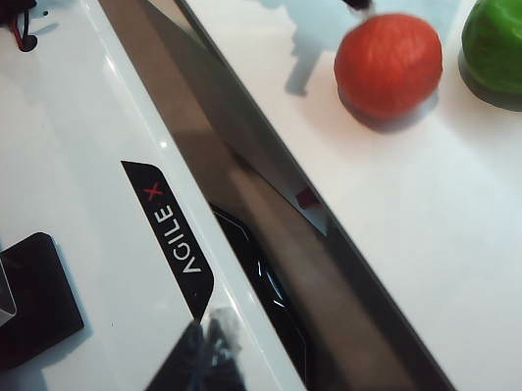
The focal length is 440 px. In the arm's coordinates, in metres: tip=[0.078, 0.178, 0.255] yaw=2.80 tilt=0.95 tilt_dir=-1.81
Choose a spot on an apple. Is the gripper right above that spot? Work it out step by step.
Apple: pixel (388, 60)
Spot straight below the gripper: (313, 339)
Gap right in the picture ≈ 0.074 m
Gap up in the picture ≈ 0.168 m
Picture right, in the arm's axes = (cos(yaw), sin(yaw)) = (cos(2.80), sin(2.80)) = (-0.942, 0.335)
Picture up, in the arm's axes = (-sin(yaw), cos(yaw)) = (-0.335, -0.942)
Move = gap right × picture right + gap up × picture up = 0.074 × (-0.942, 0.335) + 0.168 × (-0.335, -0.942) = (-0.126, -0.133) m
Target = tip + move = (0.078, 0.178) + (-0.126, -0.133) = (-0.048, 0.045) m
Distance to move = √((-0.126)² + (-0.133)²) = 0.183 m
Lined up (within 0.02 m)? 0.183 ≥ 0.02, so no
